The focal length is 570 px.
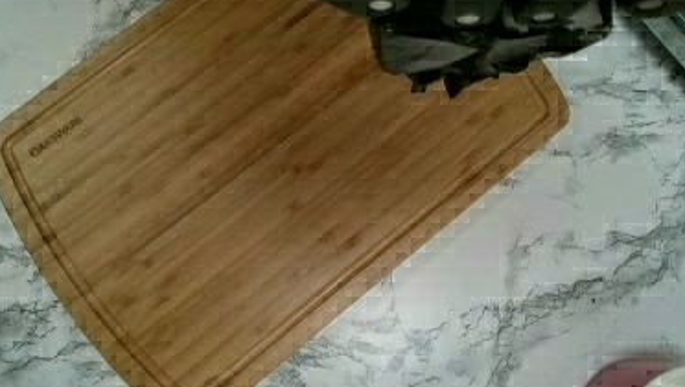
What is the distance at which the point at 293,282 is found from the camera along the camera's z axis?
44.1 cm

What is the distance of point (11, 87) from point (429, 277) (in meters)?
0.385

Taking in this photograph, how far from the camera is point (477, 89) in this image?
46.5cm

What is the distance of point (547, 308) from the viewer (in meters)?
0.454

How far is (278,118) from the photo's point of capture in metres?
0.463

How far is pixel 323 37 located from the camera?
475 mm

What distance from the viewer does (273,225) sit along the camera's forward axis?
44.8 centimetres

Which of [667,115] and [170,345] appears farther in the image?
[667,115]

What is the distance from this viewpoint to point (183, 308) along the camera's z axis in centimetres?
43.9

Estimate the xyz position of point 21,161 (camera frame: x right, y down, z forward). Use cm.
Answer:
(-26.0, -2.6, 46.0)

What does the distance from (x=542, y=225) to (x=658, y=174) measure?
0.107m

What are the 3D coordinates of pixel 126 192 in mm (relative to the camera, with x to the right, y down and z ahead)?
(-173, -1, 454)

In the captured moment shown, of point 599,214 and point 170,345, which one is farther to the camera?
point 599,214

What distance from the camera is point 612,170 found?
18.60 inches

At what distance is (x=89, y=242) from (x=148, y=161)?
7.8 centimetres

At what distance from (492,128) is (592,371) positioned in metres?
0.205

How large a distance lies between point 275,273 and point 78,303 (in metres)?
0.154

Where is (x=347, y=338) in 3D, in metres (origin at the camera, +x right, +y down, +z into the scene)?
(0.004, 0.114, 0.449)

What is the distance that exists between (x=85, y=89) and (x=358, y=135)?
0.230 metres

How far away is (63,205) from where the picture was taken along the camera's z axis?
453 millimetres
